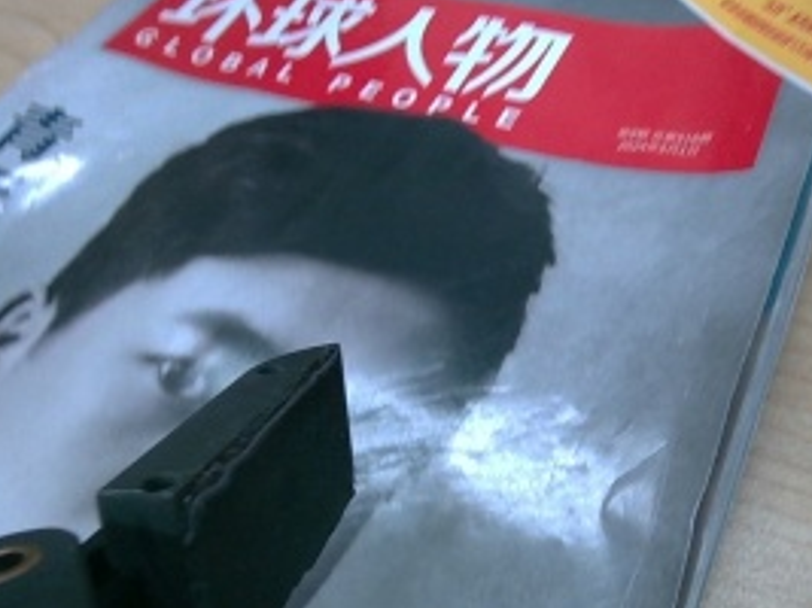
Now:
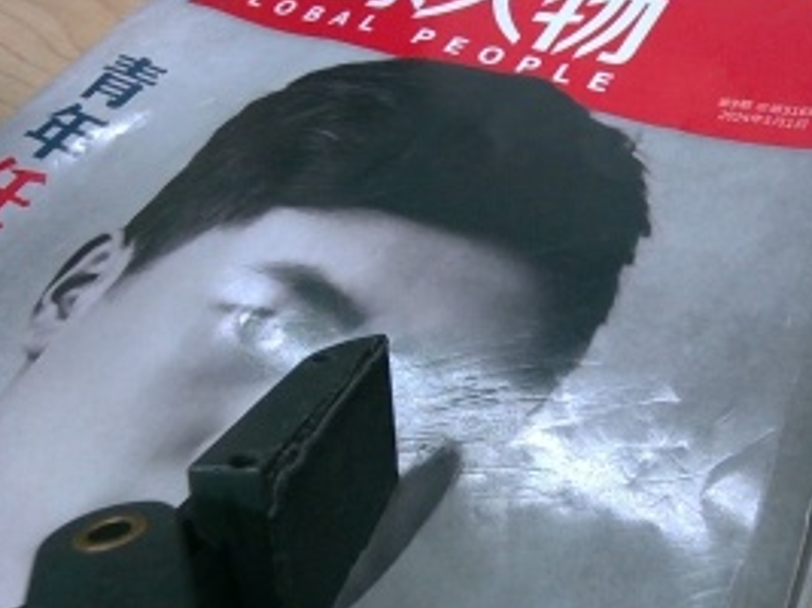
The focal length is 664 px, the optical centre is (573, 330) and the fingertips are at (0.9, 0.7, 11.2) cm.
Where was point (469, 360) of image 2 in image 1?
[385, 393]
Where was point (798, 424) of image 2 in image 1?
[688, 436]
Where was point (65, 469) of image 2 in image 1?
out of view
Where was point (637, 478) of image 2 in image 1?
[543, 497]
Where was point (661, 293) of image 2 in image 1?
[565, 318]
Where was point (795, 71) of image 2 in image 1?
[687, 100]
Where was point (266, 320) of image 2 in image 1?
[187, 368]
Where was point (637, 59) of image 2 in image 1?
[542, 95]
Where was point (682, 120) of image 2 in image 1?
[585, 151]
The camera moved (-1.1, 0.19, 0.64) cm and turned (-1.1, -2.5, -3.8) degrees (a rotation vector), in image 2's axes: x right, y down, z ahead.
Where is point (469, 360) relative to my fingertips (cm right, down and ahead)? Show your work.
Same point in image 1: (385, 393)
Lens distortion: small
With the camera's turn undone = (385, 393) rotated by (1.1, 2.5, 3.8) degrees = (413, 368)
Parallax in x = 413 - 469 = -56 px
Pixels from centre = 413 - 573 = -160 px
Depth = (focal length × move right - pixels from centre × move ahead) / parallax = (664 × (-1.1) - (-160) × 0.64) / (-56) = (-730.4 - (-102.4)) / (-56) = -628 / (-56) = 11.2 cm
Right of the camera = (x - centre x) × depth / focal length = (469 - 573) × 11.2 / 664 = -1.8 cm
Down from the camera = (y - centre y) × depth / focal length = (360 - 330) × 11.2 / 664 = 0.5 cm
From the fingertips = (right, down, depth) - fingertips = (-1.8, 0.5, 11.2) - (0.9, 0.7, 11.2) = (-2.7, -0.2, 0.0) cm
Is that point where the fingertips would close? maybe
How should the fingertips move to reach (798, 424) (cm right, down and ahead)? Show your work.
Same point in image 1: (688, 436)
Lens distortion: small
With the camera's turn undone = (688, 436) rotated by (1.1, 2.5, 3.8) degrees = (711, 432)
Parallax in x = 711 - 798 = -87 px
Pixels from centre = 711 - 573 = 138 px
Depth = (focal length × move right - pixels from centre × move ahead) / parallax = (664 × (-1.1) - 138 × 0.64) / (-87) = (-730.4 - 88.32) / (-87) = -818.72 / (-87) = 9.4 cm
Right of the camera = (x - centre x) × depth / focal length = (798 - 573) × 9.4 / 664 = 3.2 cm
Down from the camera = (y - centre y) × depth / focal length = (424 - 330) × 9.4 / 664 = 1.3 cm
From the fingertips = (right, down, depth) - fingertips = (3.2, 1.3, 9.4) - (0.9, 0.7, 11.2) = (2.3, 0.6, -1.8) cm
Is that point where the fingertips would close? maybe
